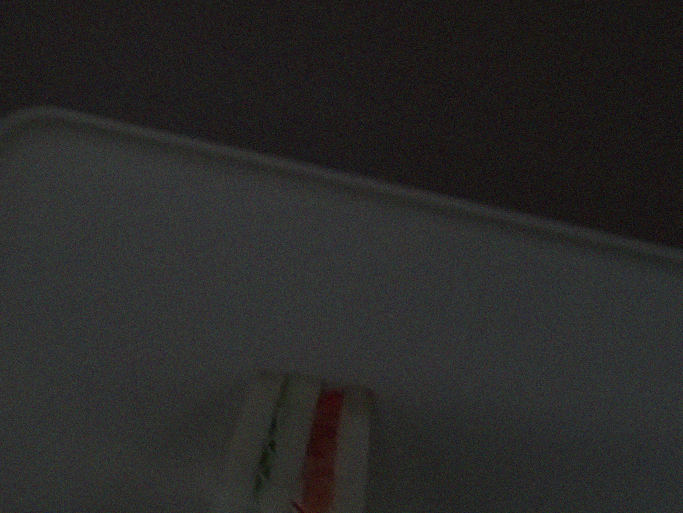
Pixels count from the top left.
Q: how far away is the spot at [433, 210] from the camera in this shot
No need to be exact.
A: ~30 cm
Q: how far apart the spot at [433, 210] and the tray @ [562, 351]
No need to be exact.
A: ~7 cm
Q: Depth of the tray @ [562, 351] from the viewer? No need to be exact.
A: ~30 cm
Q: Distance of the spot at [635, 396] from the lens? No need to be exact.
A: ~30 cm
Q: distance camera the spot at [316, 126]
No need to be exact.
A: ~30 cm
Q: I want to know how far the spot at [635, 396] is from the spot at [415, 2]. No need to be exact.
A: ~17 cm
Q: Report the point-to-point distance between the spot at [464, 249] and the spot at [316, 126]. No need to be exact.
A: ~7 cm
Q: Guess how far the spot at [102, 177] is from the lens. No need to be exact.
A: ~29 cm
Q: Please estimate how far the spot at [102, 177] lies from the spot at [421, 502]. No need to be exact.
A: ~18 cm
